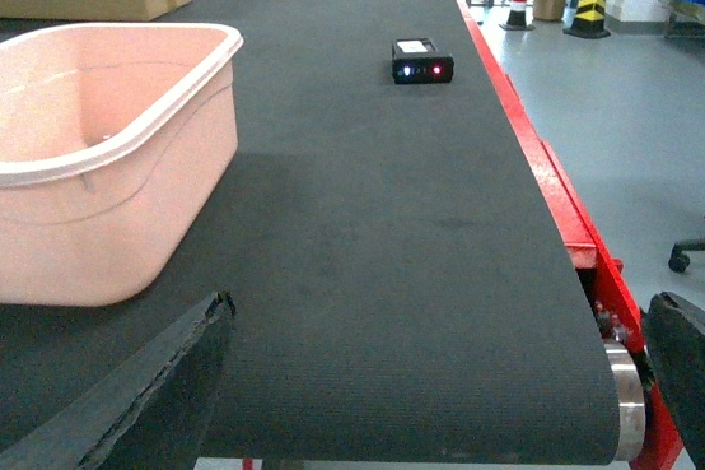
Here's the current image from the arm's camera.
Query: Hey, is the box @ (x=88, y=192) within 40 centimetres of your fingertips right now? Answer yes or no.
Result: yes
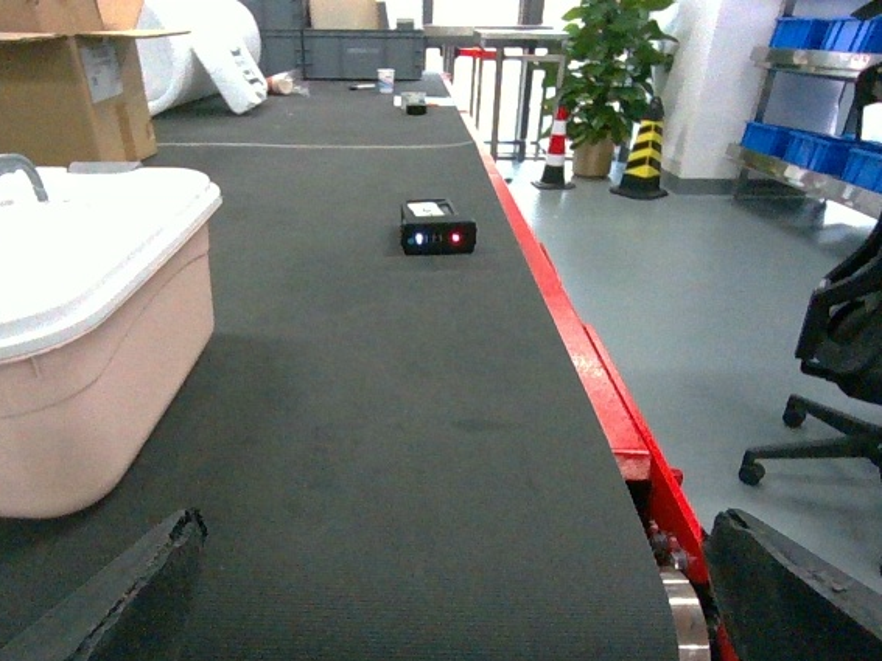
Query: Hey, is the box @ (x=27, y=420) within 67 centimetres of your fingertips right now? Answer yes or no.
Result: yes
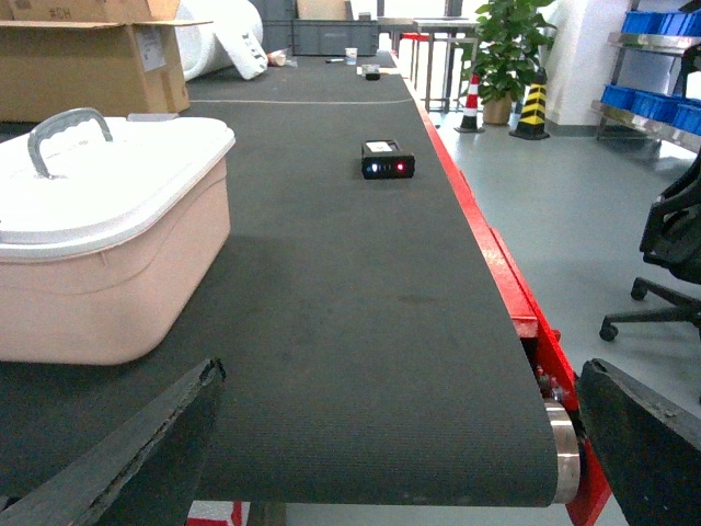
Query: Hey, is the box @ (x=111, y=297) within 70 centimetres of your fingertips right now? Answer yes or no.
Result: yes
